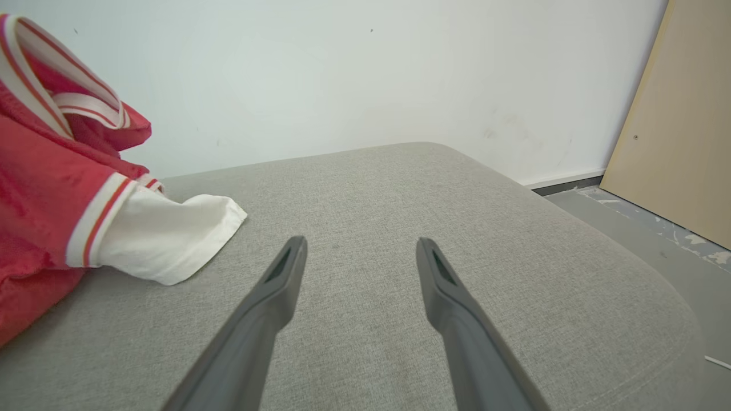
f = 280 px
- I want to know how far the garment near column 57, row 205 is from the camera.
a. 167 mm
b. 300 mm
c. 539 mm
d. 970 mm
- a
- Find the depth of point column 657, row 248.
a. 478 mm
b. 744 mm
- b
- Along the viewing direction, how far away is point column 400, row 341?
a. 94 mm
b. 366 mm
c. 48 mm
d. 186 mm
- d
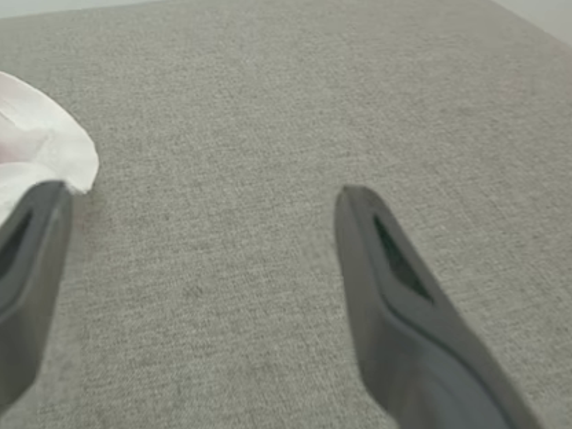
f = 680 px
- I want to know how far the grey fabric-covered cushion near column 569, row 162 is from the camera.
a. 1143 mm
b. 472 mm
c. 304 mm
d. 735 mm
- c
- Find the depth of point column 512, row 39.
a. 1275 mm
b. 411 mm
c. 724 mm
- b
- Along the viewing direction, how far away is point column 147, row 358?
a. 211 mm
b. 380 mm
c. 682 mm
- a
